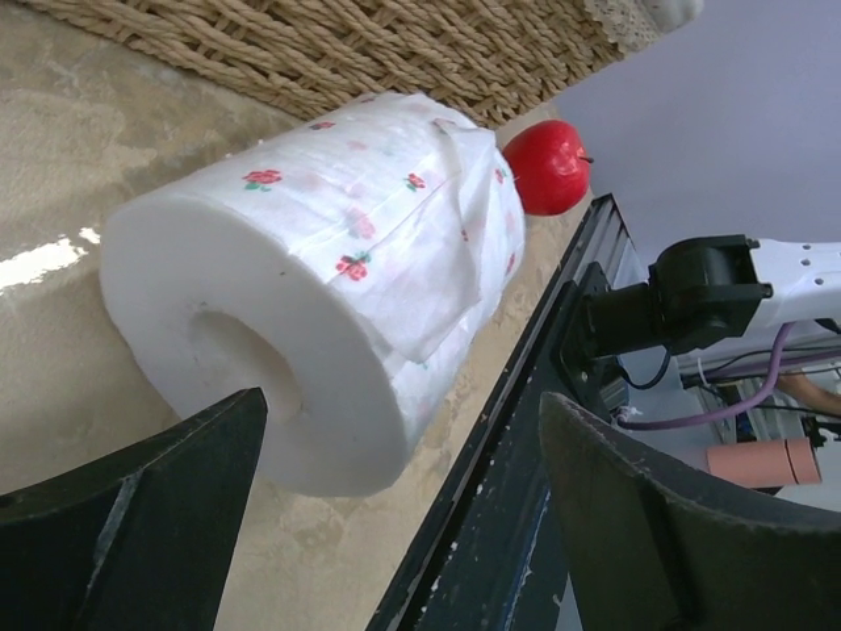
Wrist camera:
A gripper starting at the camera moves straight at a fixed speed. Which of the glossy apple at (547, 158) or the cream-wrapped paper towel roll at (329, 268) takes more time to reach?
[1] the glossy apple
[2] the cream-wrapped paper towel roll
[1]
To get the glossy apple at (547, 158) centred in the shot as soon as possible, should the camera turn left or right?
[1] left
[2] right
[2]
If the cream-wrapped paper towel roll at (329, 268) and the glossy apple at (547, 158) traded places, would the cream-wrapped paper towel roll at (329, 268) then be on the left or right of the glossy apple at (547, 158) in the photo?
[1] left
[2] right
[2]
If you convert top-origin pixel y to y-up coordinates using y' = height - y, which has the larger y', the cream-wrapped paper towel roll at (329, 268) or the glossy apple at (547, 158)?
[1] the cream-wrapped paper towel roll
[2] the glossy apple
[2]
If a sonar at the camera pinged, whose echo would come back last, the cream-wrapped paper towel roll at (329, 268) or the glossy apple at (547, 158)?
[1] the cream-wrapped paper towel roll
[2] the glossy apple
[2]
